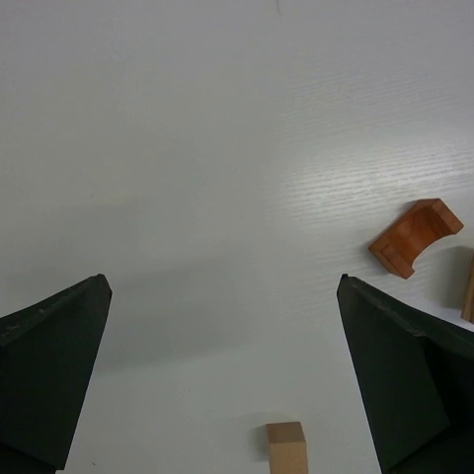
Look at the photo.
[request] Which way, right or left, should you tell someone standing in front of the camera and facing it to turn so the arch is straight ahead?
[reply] left
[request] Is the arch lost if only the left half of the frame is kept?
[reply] yes
